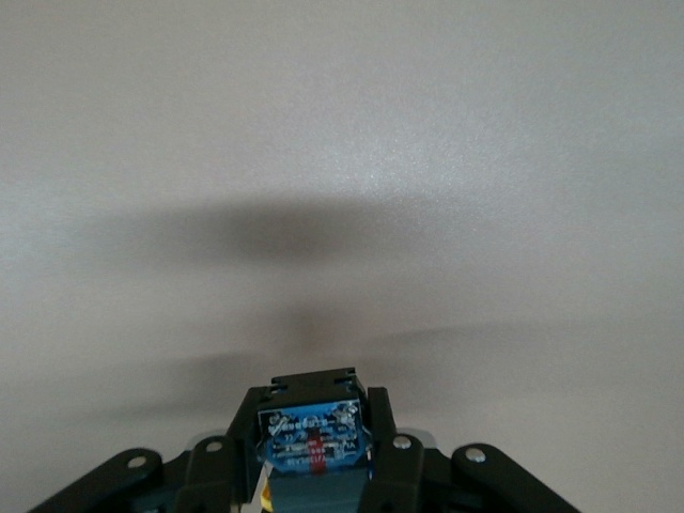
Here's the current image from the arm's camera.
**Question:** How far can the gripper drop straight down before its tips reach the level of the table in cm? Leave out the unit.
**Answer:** 4.1

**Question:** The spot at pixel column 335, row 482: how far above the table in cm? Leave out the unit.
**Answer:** 6.9

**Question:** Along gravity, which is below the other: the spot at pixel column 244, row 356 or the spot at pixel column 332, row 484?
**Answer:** spot at pixel column 244, row 356

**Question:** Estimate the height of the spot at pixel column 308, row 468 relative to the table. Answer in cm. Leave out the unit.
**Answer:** 6.7

